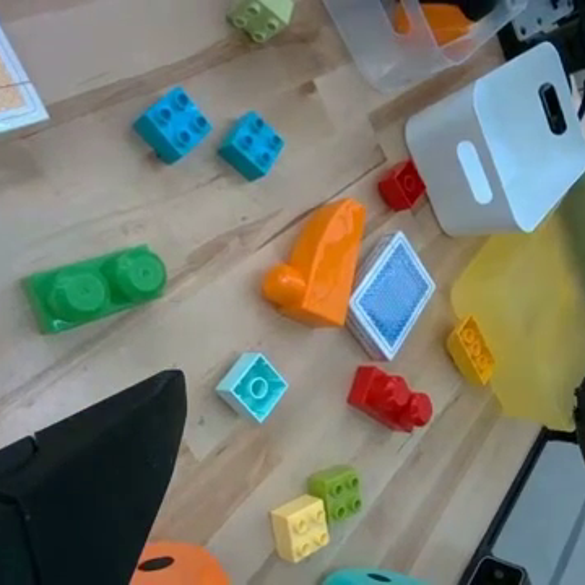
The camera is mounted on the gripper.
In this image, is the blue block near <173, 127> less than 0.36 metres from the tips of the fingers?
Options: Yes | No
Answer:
Yes
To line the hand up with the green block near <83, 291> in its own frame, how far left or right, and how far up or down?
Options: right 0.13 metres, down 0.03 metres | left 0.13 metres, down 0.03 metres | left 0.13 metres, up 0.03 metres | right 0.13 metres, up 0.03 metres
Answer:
left 0.13 metres, down 0.03 metres
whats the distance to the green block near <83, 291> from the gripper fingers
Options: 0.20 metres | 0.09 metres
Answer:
0.20 metres
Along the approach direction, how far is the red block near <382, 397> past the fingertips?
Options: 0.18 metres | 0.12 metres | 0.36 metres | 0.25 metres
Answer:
0.25 metres
